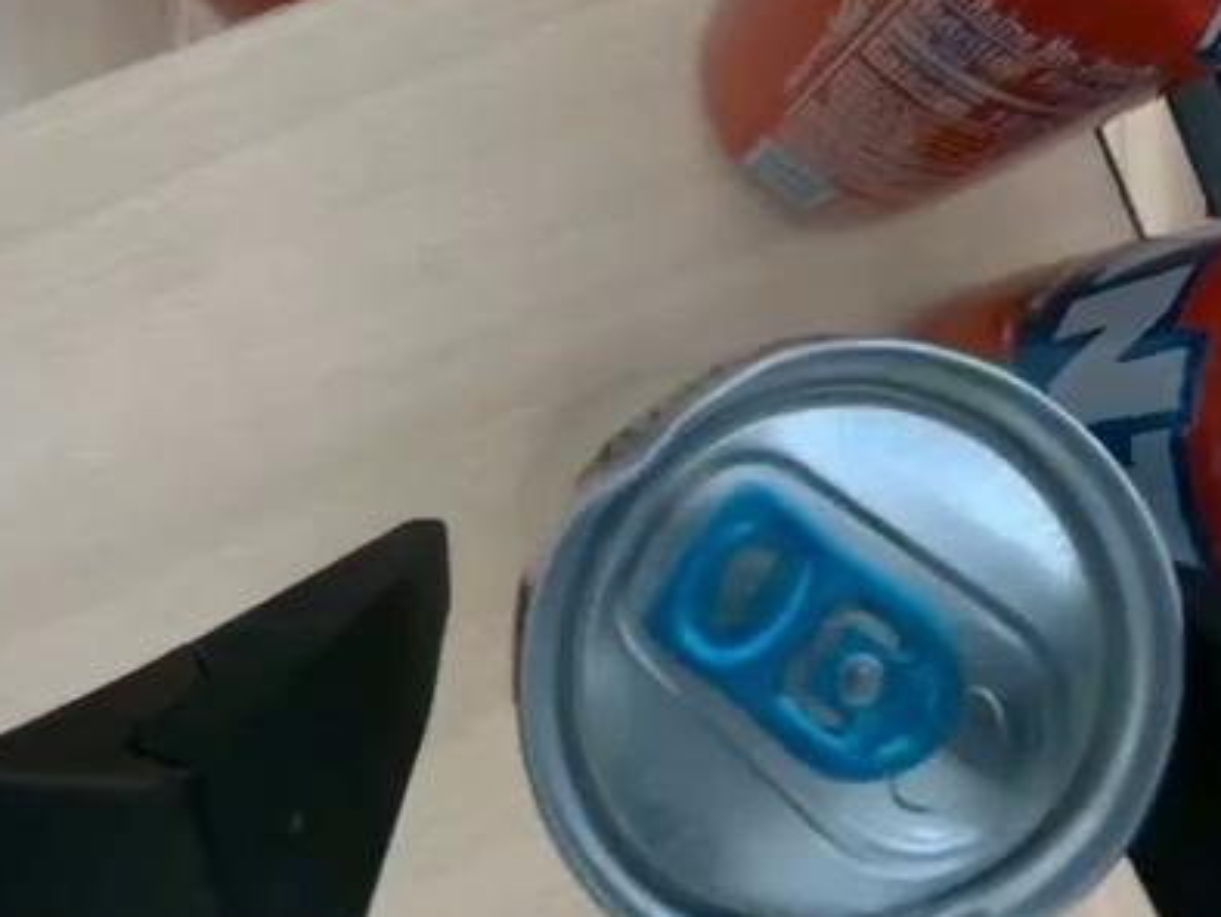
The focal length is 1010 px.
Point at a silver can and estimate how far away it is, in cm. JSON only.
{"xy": [850, 649], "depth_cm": 7.5}
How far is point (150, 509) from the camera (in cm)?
19.6
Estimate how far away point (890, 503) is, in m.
0.08
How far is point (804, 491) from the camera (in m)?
0.08
